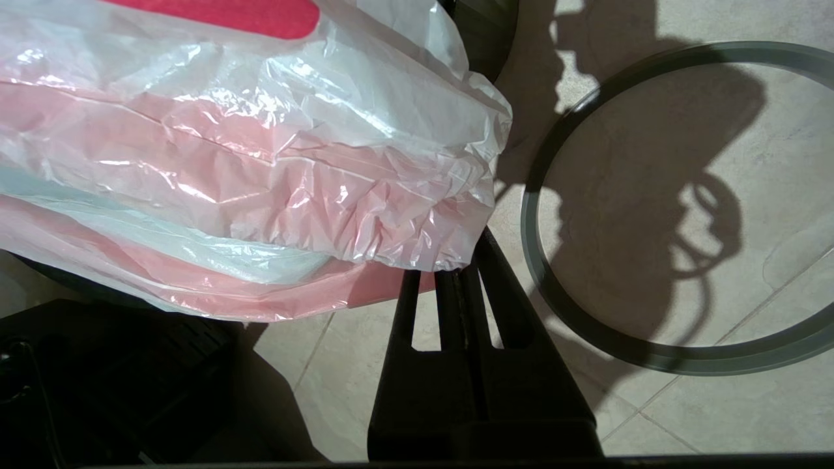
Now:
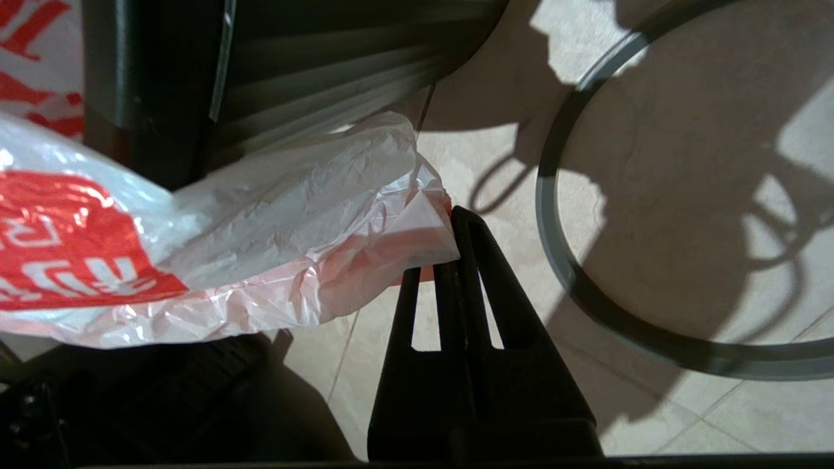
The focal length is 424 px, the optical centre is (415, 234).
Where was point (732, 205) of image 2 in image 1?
[674, 228]
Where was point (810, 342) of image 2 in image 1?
[728, 345]
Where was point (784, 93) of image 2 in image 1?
[723, 142]
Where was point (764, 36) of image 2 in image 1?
[712, 97]
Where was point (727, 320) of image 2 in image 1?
[662, 325]
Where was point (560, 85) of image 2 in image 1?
[554, 112]
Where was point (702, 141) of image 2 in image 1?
[660, 173]
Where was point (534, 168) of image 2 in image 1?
[518, 184]
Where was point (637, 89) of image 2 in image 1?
[613, 125]
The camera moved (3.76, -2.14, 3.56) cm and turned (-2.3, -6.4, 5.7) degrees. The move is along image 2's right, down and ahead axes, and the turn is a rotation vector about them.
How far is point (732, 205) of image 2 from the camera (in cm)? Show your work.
In image 1: (674, 228)
Lens distortion: small
Corrected for the turn = (674, 228) rotated by (2.3, 6.4, -5.7) degrees = (742, 179)
Parallax in y = 179 - 205 = -26 px
Pixels from centre = 179 - 234 = -55 px
Depth = (focal length × move down - pixels from centre × move ahead) / parallax = (424 × (-2.14) - (-55) × 3.56) / (-26) = (-907.36 - (-195.8)) / (-26) = -711.56 / (-26) = 27.4 cm
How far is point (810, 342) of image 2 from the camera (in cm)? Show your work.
In image 1: (728, 345)
Lens distortion: small
Corrected for the turn = (728, 345) rotated by (2.3, 6.4, -5.7) degrees = (815, 300)
Parallax in y = 300 - 342 = -42 px
Pixels from centre = 300 - 234 = 66 px
Depth = (focal length × move down - pixels from centre × move ahead) / parallax = (424 × (-2.14) - 66 × 3.56) / (-42) = (-907.36 - 234.96) / (-42) = -1142.32 / (-42) = 27.2 cm
